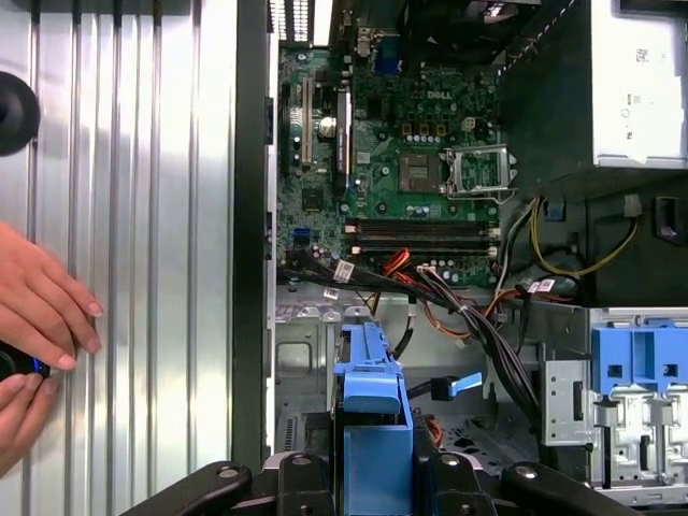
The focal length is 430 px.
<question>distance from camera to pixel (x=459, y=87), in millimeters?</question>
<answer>449 mm</answer>
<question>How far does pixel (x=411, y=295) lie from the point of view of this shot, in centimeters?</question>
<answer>39 cm</answer>
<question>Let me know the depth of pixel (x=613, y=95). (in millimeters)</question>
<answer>320 mm</answer>
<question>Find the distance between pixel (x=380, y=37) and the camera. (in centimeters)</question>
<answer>41 cm</answer>
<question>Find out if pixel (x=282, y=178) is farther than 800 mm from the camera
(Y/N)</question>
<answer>N</answer>
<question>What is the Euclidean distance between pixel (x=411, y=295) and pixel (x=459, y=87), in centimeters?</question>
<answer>23 cm</answer>
